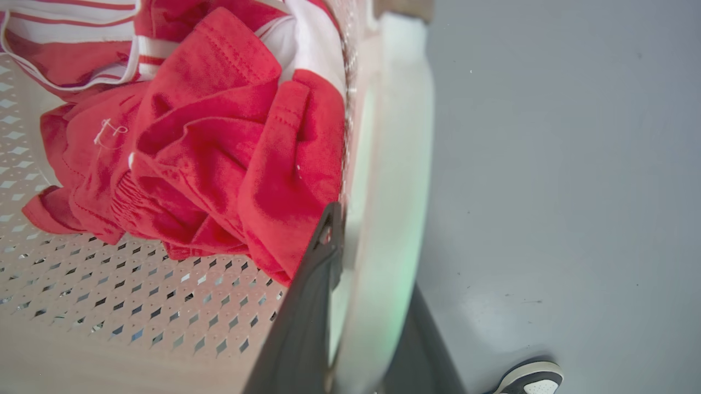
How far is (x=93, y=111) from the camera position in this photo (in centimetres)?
17.7

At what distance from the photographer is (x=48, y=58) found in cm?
17.2

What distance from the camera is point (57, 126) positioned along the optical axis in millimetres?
189

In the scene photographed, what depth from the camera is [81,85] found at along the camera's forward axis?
18.1cm

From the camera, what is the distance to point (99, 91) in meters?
0.183

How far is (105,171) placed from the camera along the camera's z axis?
7.26 inches

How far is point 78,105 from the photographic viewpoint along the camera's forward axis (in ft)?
0.598

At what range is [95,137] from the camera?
0.181 meters
